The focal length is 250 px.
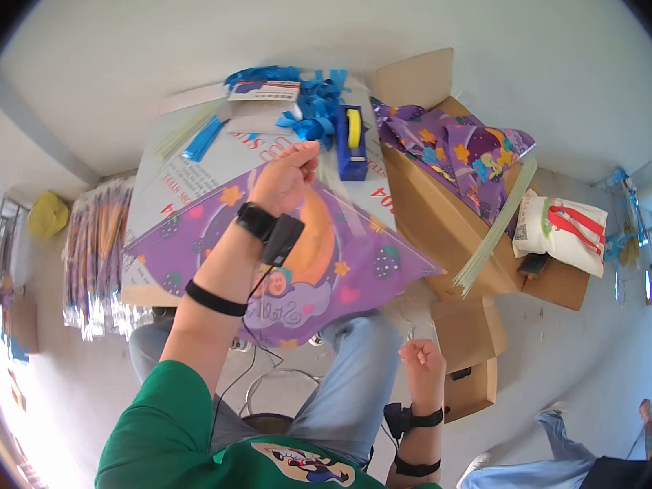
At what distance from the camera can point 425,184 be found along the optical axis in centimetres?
64.4

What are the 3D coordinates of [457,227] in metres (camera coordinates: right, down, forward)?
(0.371, -0.051, 0.642)

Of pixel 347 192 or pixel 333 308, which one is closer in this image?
pixel 333 308

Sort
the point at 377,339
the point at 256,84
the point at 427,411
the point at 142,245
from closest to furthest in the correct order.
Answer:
the point at 427,411, the point at 377,339, the point at 142,245, the point at 256,84

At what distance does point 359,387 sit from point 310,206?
0.434m

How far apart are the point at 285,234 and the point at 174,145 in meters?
0.626

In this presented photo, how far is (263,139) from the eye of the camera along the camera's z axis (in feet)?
2.200

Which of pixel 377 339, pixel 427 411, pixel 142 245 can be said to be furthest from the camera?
pixel 142 245

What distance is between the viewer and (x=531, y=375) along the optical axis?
0.880 m

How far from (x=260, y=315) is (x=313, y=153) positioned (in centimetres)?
38.3

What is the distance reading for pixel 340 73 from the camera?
29.30 inches

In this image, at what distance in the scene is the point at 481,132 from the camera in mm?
644

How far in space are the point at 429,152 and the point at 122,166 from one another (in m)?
1.124

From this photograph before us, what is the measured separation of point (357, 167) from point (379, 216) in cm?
13.6

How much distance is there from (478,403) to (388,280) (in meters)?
0.953

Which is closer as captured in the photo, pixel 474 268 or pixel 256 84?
pixel 474 268

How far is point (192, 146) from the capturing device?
652 millimetres

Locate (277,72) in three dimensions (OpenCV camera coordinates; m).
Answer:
(-0.168, -0.591, 0.699)

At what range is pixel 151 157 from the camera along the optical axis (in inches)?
25.33

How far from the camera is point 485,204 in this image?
2.025 feet

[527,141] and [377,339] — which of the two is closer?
[377,339]

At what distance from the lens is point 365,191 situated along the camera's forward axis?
65.0 cm

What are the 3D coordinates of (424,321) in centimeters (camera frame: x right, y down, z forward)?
(42.7, 33.3, 99.2)
